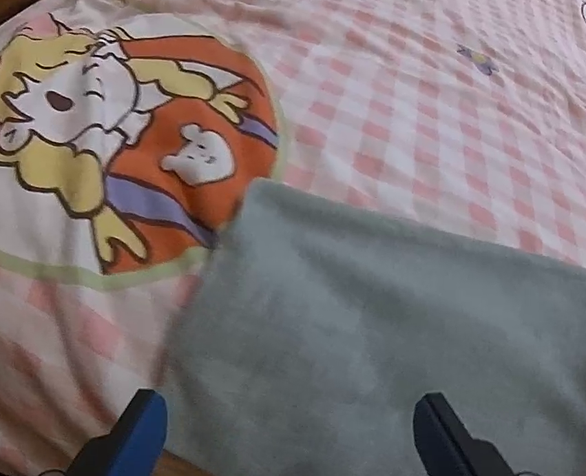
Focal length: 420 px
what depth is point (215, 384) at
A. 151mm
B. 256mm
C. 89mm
A
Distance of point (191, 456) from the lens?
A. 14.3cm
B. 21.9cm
A
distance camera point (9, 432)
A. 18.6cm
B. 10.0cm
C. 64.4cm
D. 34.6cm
A
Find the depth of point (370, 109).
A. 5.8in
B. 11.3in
B
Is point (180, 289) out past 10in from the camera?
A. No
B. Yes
A
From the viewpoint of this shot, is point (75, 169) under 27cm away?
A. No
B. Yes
B
